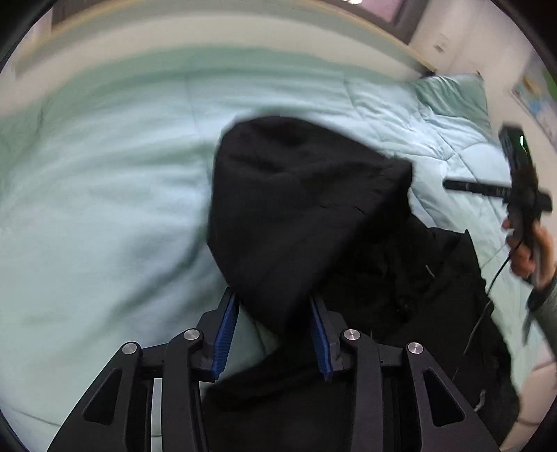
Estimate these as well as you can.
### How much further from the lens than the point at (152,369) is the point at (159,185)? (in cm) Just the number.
14.0

